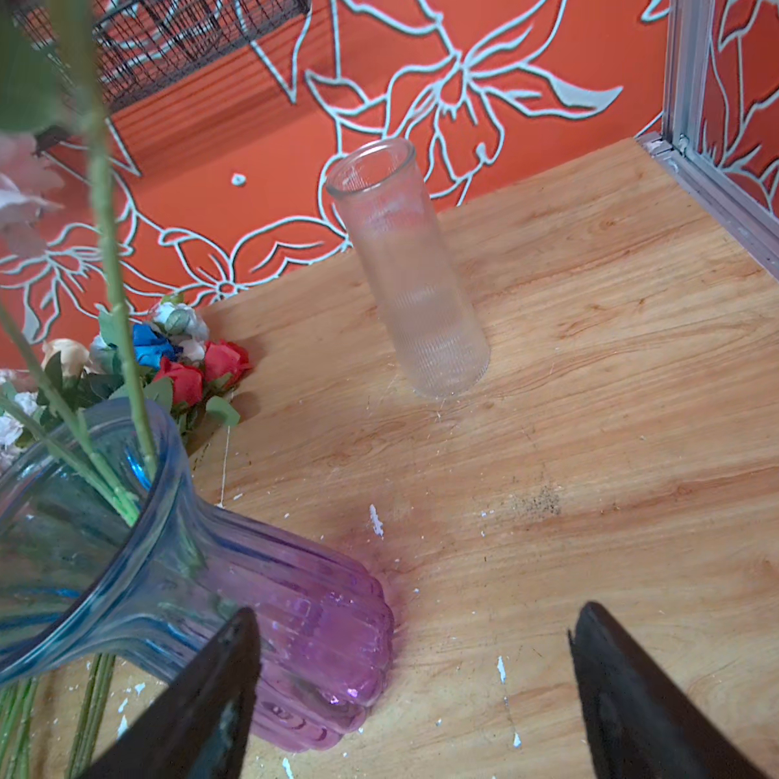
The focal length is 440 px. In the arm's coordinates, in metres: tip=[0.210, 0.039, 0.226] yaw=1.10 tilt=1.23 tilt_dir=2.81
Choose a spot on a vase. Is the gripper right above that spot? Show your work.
Vase: at (82, 539)
Going straight down, the gripper lands at: (555, 727)
Offset right in the image ≈ -0.163 m
Offset up in the image ≈ 0.053 m
Image right, in the arm's axes = (cos(yaw), sin(yaw)) = (cos(1.10), sin(1.10)) = (0.454, 0.891)
Image up, in the arm's axes = (-sin(yaw), cos(yaw)) = (-0.891, 0.454)
Move = offset right * image right + offset up * image up = -0.163 * (0.454, 0.891) + 0.053 * (-0.891, 0.454) = (-0.121, -0.121) m
New position = tip + move = (0.210, 0.039) + (-0.121, -0.121) = (0.089, -0.082) m
Distance to move = sqrt((-0.121)^2 + (-0.121)^2) = 0.171 m
Lined up (within 0.02 m)? 0.171 >= 0.02, so no
